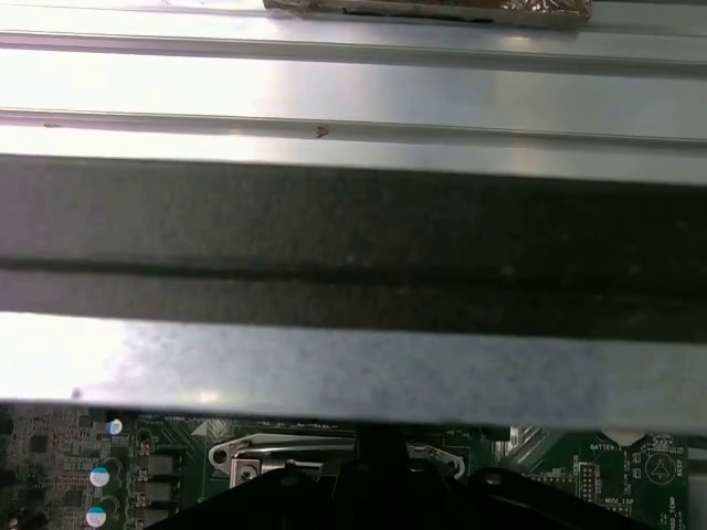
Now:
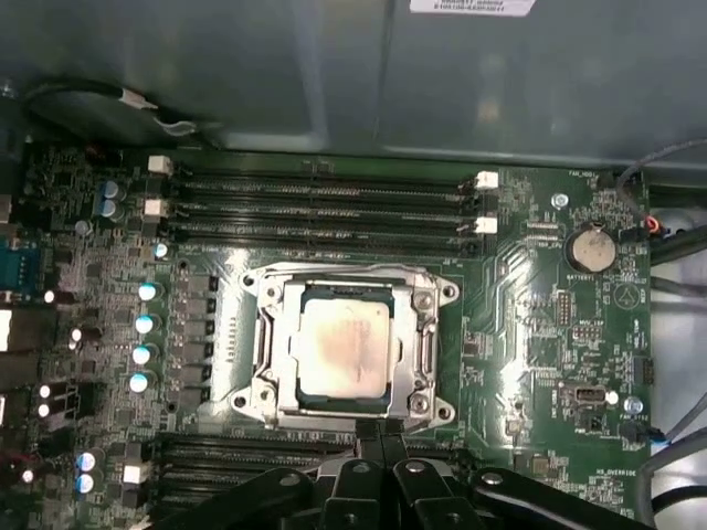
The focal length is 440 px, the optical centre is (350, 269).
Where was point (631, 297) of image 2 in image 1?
[665, 470]
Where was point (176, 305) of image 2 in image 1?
[135, 485]
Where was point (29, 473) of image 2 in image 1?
out of view
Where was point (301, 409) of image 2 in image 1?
out of view
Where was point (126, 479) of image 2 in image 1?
out of view
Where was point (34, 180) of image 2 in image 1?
out of view
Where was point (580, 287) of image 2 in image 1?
[606, 459]
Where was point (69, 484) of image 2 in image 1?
out of view
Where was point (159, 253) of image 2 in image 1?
[114, 431]
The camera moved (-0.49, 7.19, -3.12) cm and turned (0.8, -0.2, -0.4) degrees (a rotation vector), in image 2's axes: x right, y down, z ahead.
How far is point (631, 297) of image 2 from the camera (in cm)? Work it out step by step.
Match in image 1: (665, 470)
Lens distortion: small
Corrected for the turn = (665, 470) rotated by (-0.8, 0.2, 0.4) degrees = (668, 480)
Disparity in y = 480 - 297 = 183 px
Pixels from centre = 480 - 269 = 211 px
Depth = (focal length * move down - pixels from centre * move ahead) / disparity = (440 * 7.19 - 211 * (-3.12)) / 183 = (3163.6 - (-658.32)) / 183 = 3821.92 / 183 = 20.9 cm
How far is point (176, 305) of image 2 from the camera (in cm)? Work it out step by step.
Match in image 1: (135, 485)
Lens distortion: small
Corrected for the turn = (135, 485) rotated by (-0.8, 0.2, 0.4) degrees = (134, 491)
Disparity in y = 491 - 305 = 186 px
Pixels from centre = 491 - 269 = 222 px
Depth = (focal length * move down - pixels from centre * move ahead) / disparity = (440 * 7.19 - 222 * (-3.12)) / 186 = (3163.6 - (-692.64)) / 186 = 3856.24 / 186 = 20.7 cm
